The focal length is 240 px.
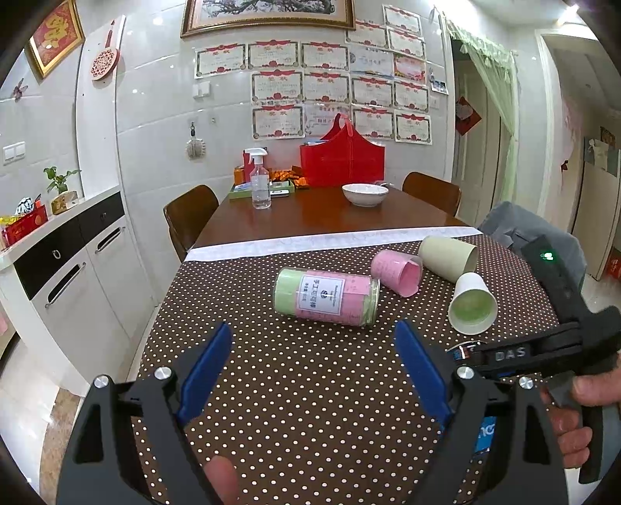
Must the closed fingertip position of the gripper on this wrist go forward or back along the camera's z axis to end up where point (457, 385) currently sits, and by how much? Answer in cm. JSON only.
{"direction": "back", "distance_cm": 6.4}

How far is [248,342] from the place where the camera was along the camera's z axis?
288 millimetres

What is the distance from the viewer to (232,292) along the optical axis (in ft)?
1.260

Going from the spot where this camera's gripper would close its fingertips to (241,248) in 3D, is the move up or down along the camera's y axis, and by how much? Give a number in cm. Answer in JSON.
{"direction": "up", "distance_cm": 6.3}

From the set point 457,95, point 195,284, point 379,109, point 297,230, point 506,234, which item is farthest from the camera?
point 457,95

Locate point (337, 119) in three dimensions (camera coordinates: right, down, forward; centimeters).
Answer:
(13.0, -74.5, 111.0)

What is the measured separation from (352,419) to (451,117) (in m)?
1.788

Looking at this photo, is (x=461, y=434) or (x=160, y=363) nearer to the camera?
(x=461, y=434)

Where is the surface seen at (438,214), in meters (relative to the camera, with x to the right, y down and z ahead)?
(0.444, -0.161, 0.751)

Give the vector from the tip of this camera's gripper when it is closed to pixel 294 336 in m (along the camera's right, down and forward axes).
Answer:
(-0.023, 0.065, 0.171)

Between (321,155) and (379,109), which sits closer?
(321,155)

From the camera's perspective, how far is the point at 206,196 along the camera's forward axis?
942mm

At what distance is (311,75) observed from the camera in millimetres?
1001

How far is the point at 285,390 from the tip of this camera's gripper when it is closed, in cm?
14.7

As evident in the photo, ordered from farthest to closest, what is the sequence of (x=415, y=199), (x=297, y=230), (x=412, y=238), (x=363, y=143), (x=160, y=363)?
(x=363, y=143) → (x=415, y=199) → (x=297, y=230) → (x=412, y=238) → (x=160, y=363)

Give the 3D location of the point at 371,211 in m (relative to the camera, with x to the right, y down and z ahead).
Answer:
(0.193, -0.160, 0.760)

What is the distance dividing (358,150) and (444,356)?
1134mm

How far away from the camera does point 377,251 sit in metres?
0.507

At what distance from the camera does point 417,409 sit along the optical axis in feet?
0.645

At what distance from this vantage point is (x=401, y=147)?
1.280 meters

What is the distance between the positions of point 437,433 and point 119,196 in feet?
5.231

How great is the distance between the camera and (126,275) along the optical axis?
1064 mm

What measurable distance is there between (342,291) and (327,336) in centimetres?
6.5

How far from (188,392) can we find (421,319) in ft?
1.066

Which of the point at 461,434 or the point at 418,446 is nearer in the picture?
the point at 461,434

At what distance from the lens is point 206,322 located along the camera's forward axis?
1.047 feet

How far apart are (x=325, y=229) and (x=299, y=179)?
60.3 cm
